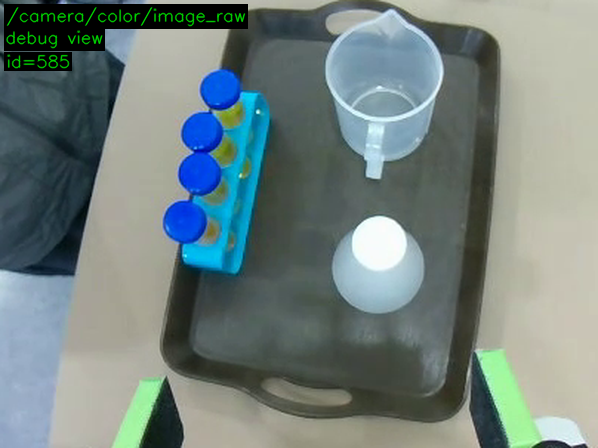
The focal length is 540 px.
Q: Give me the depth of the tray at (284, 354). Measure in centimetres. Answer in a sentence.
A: From the lens, the tray at (284, 354) is about 50.0cm away.
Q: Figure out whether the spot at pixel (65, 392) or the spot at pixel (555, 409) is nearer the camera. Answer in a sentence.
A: Out of the spot at pixel (555, 409) and the spot at pixel (65, 392), closest to the camera is the spot at pixel (555, 409).
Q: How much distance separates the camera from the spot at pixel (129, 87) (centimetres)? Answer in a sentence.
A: From the viewpoint of this photo, the spot at pixel (129, 87) is 59.3cm away.
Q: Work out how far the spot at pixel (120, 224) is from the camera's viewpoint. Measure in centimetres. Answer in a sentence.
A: The estimated depth of the spot at pixel (120, 224) from the camera is 55.8cm.
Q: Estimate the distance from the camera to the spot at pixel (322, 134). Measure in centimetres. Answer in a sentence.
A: The camera depth at the spot at pixel (322, 134) is 54.0cm.
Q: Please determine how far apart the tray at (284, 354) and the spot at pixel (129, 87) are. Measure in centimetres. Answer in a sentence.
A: Measured in 3D, the distance from the tray at (284, 354) to the spot at pixel (129, 87) is 35.0cm.
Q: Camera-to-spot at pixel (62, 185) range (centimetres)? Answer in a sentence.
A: The spot at pixel (62, 185) has a depth from the camera of 64.4cm.
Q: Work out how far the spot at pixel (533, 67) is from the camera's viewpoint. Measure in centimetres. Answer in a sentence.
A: The spot at pixel (533, 67) sits 52.8cm from the camera.
